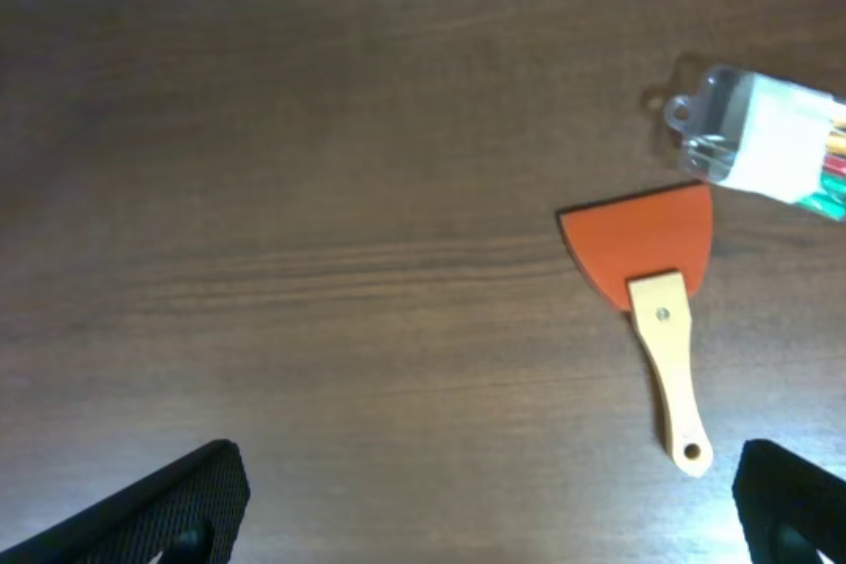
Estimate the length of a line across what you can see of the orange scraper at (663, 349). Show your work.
Real size ≈ 18.1 cm
Opposite edges: (633, 198), (689, 474)
Apparent size = √((689 − 633)² + (474 − 198)²) = 282 px
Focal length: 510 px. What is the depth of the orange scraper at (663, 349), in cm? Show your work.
Distance from the camera = focal length × real size / apparent size = 510 × 18.1 / 282 = 32.7 cm
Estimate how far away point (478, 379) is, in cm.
34.8
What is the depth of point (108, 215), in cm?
37.2
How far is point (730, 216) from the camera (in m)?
0.336
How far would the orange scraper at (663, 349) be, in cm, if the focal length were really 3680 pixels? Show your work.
Distance from the camera = focal length × real size / apparent size = 3680 × 18.1 / 282 = 236.2 cm
